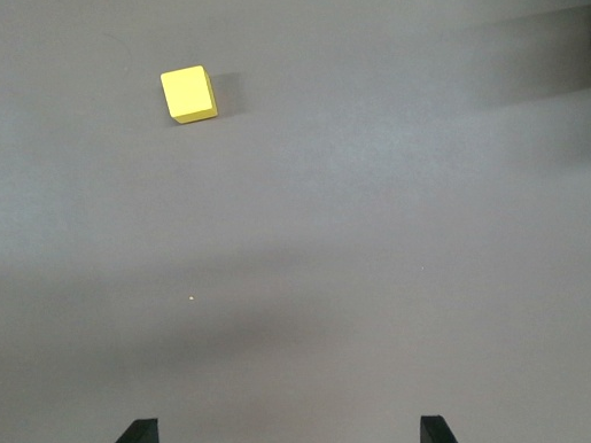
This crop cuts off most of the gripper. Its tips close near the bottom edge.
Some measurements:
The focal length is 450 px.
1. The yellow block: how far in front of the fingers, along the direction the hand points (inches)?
14.5 in
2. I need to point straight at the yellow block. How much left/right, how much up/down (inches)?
5.3 in to the left, 8.6 in up
